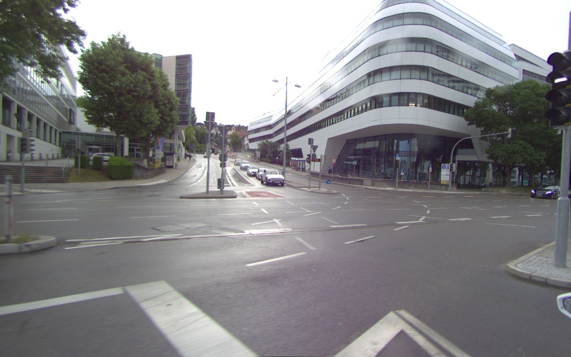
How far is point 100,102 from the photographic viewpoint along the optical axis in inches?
1304

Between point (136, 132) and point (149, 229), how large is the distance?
113ft

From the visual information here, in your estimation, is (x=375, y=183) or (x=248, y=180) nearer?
(x=248, y=180)

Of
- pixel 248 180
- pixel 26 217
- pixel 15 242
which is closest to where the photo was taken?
pixel 15 242

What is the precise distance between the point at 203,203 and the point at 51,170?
776 inches

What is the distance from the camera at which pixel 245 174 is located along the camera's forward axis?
44327mm

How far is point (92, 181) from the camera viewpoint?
86.2 ft

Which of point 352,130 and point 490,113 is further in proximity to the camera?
point 352,130

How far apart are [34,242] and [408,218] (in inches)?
463

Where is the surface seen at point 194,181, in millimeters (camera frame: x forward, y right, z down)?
(33099, -10483, 39)

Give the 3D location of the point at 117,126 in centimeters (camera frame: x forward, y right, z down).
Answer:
(3562, -2066, -635)

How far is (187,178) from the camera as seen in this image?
36913 mm

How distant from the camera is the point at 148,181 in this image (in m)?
30.1

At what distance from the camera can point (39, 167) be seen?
25.2m

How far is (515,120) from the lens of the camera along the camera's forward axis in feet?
139

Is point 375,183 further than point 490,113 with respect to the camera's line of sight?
No

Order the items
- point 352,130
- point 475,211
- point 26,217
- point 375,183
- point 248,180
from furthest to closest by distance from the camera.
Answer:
point 352,130, point 375,183, point 248,180, point 475,211, point 26,217

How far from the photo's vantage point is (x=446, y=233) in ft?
29.3

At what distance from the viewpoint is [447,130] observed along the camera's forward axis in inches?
1950

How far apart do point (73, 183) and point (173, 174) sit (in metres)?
15.2

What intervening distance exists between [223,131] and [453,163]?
93.1 feet

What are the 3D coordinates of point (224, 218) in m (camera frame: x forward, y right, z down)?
(10.70, -2.31, 1.33)

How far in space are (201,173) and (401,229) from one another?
37812 millimetres
